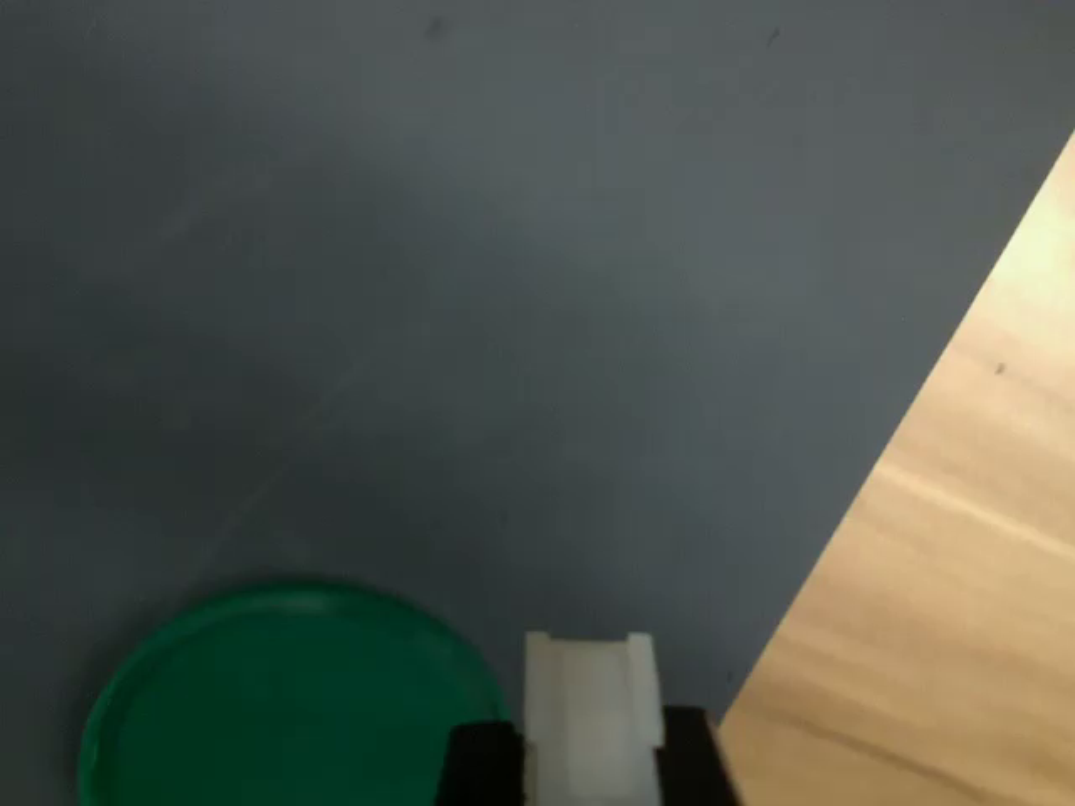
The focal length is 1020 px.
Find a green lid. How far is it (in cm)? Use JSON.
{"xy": [311, 696], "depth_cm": 21.1}
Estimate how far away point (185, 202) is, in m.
0.181
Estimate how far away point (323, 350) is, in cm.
19.2
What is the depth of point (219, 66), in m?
0.175
